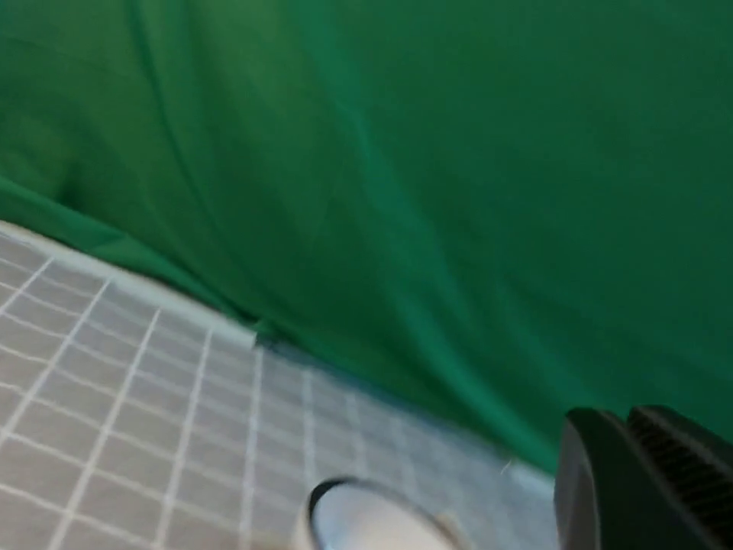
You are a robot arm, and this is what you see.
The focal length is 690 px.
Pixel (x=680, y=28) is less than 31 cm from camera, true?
No.
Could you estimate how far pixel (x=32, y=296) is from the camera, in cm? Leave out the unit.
50.5
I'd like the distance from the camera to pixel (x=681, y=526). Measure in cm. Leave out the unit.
8.5
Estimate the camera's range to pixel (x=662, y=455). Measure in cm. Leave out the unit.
9.9
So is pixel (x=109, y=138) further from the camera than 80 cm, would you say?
No.
